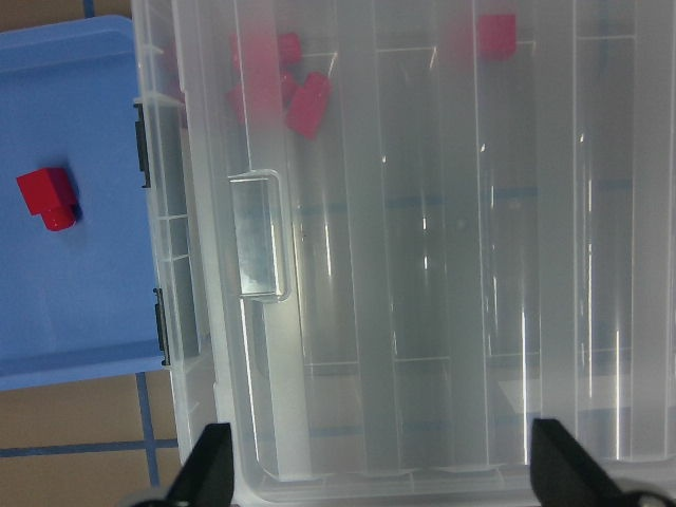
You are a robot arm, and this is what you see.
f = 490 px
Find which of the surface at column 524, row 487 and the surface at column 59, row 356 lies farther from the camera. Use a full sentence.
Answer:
Of the two, the surface at column 524, row 487 and the surface at column 59, row 356, the farther is the surface at column 59, row 356.
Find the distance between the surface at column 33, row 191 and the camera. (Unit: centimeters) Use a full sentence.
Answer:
The scene depth at the surface at column 33, row 191 is 45.4cm.
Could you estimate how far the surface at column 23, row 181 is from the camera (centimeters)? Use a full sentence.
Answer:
The surface at column 23, row 181 appears at a camera distance of 45.3cm.
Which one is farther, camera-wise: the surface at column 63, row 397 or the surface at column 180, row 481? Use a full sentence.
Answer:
Between the surface at column 180, row 481 and the surface at column 63, row 397, the one that lies farther from the camera is the surface at column 63, row 397.
